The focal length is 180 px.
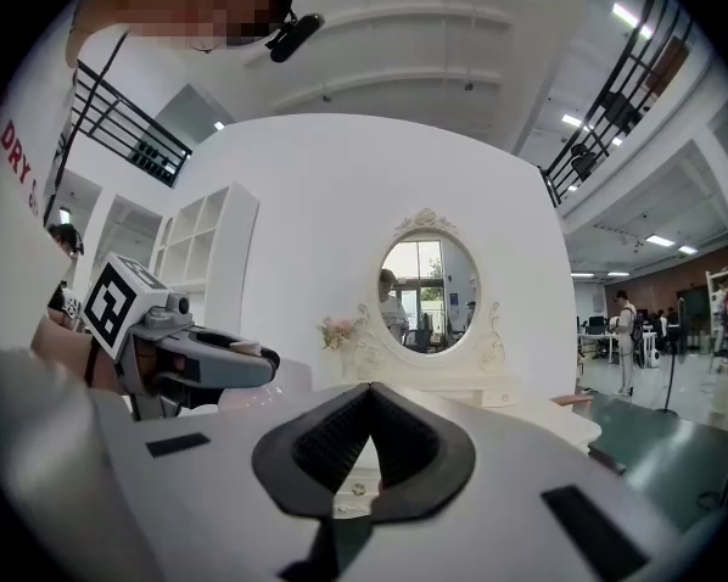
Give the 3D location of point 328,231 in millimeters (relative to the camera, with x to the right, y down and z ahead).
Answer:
(-198, -324, 977)

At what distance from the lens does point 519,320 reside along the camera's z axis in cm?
67.5

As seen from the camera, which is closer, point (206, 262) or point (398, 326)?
point (398, 326)

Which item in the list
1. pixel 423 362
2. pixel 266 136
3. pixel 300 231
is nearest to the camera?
pixel 423 362

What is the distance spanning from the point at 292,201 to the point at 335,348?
0.953 metres

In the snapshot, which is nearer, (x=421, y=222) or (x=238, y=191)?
(x=421, y=222)

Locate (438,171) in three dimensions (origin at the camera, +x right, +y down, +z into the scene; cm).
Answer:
(42.0, -68.3, 89.4)

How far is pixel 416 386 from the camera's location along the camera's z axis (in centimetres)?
71.3

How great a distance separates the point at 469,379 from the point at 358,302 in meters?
0.604

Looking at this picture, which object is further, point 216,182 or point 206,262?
point 216,182

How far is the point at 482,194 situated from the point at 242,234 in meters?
1.454

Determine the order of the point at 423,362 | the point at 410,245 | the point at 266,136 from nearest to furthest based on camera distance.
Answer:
the point at 423,362
the point at 410,245
the point at 266,136

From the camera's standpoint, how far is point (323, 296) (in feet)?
3.005

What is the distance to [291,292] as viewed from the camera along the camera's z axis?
38.24 inches

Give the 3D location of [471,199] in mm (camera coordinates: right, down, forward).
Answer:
(561, -485, 823)

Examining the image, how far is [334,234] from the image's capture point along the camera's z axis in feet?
3.164

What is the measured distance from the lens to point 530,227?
2.417 ft

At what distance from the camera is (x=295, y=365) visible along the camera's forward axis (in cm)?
89.1

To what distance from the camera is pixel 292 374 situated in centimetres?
87.5

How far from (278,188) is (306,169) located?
240mm

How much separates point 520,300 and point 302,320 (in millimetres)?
1069

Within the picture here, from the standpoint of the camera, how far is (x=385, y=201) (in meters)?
0.923

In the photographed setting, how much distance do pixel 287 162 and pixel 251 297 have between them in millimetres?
1045
